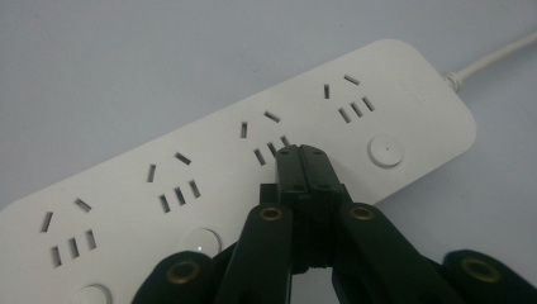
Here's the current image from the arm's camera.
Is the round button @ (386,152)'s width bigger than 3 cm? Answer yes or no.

No

